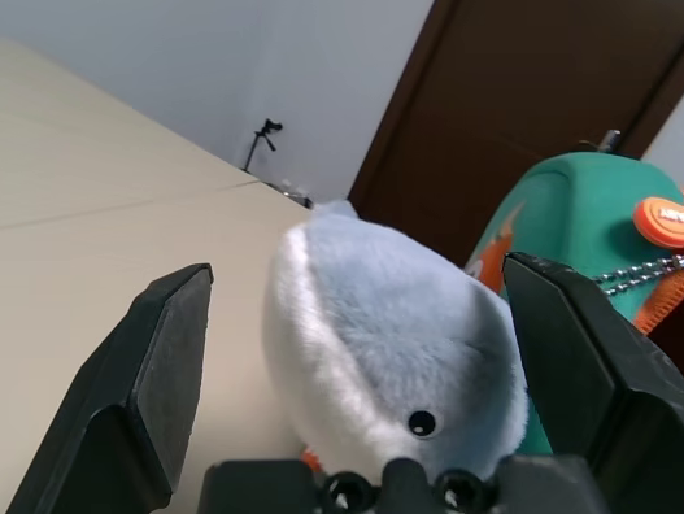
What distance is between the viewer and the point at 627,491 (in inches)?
3.12

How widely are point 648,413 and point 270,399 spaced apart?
1.117 feet

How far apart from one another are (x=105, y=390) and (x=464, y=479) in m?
0.054

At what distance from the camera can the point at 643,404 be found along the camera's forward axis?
0.075m

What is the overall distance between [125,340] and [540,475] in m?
0.069

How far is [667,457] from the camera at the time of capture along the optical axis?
2.83 inches

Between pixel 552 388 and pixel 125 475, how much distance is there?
78 mm

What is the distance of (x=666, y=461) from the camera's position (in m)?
0.072

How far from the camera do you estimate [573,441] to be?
0.090 m

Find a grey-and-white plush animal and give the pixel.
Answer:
(384, 347)

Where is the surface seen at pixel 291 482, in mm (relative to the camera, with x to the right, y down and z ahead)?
(-6, 27, 61)

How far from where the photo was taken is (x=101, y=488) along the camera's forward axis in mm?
73

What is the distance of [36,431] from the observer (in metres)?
0.272

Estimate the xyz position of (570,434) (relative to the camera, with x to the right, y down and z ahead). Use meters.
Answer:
(0.040, 0.031, 0.091)

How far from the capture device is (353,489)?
61mm
